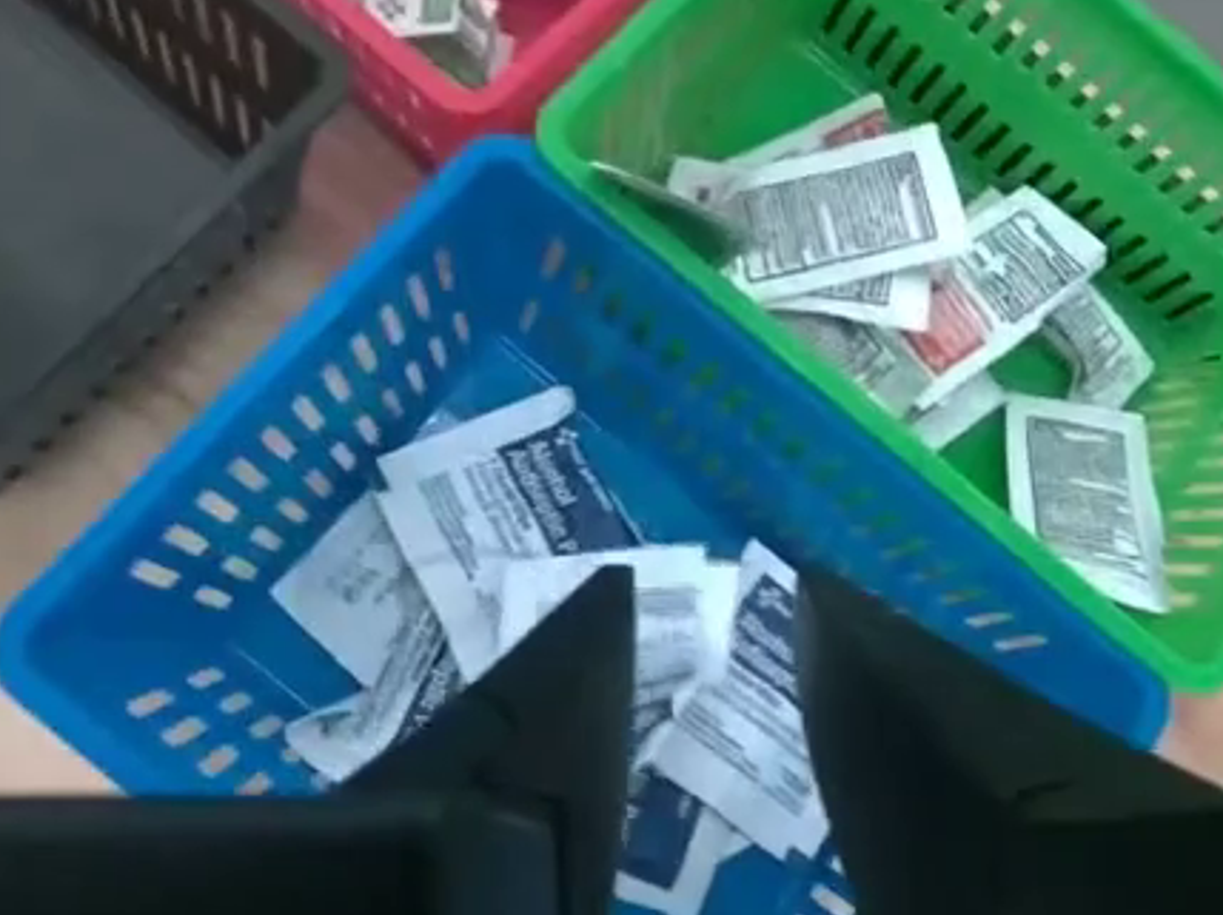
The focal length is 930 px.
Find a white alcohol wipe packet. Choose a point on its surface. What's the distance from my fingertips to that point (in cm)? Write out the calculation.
Where the fingertips would meet: at (723, 603), depth ≈ 10.9 cm
White alcohol wipe packet: at (497, 497), depth ≈ 18.9 cm
Forward = object depth - fingertip depth = 18.9 - 10.9 = 8.0 cm
Right of the fingertips ≈ -3.8 cm
Down from the fingertips ≈ -0.8 cm
Straight-line distance = √(forward² + right² + down²) = √(8.0² + (-3.8)² + (-0.8)²) = 8.9 cm
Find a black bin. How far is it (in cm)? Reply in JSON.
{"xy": [21, 101], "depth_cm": 19.6}
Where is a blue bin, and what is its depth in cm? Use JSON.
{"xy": [503, 300], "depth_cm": 18.9}
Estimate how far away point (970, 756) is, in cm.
6.4
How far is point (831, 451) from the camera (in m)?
0.163
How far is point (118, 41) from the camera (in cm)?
19.7
